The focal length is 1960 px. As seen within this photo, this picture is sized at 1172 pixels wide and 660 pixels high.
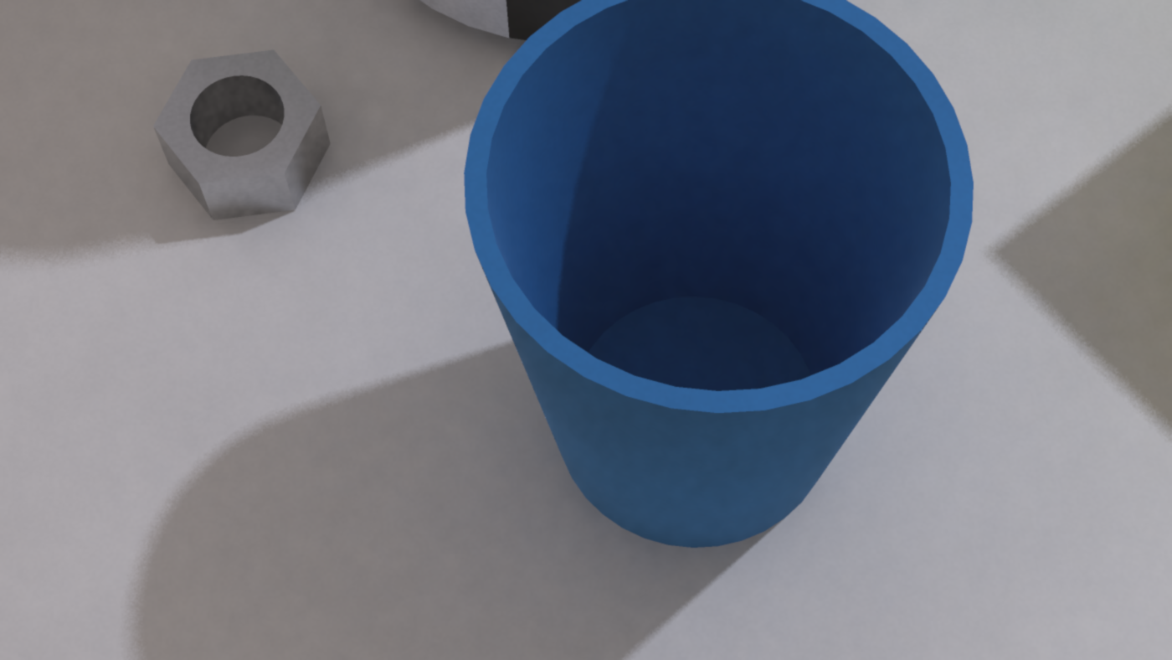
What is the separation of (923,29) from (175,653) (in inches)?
6.96

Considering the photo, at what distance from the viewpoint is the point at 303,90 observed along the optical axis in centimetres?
34.8

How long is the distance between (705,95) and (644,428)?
0.060 m

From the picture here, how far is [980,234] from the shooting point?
350 millimetres

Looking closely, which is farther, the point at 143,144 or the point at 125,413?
the point at 143,144

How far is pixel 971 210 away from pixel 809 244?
58 millimetres

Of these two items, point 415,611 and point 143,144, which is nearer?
point 415,611

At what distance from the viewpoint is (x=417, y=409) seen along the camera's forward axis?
0.336 m

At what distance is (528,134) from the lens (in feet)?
0.910

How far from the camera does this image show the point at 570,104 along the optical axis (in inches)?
11.16

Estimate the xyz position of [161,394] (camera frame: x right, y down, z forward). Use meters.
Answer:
(-0.073, 0.011, 0.338)

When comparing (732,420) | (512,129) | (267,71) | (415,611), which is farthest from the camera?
(267,71)

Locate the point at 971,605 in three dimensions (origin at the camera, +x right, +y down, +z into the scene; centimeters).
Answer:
(6.3, 4.5, 32.1)

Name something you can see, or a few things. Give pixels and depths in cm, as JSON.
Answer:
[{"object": "nut", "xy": [230, 99], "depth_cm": 35.5}]

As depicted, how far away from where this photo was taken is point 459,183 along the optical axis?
0.355m

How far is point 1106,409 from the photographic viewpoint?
0.335 metres

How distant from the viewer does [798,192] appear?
0.306 meters

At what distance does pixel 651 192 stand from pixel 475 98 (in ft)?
0.204
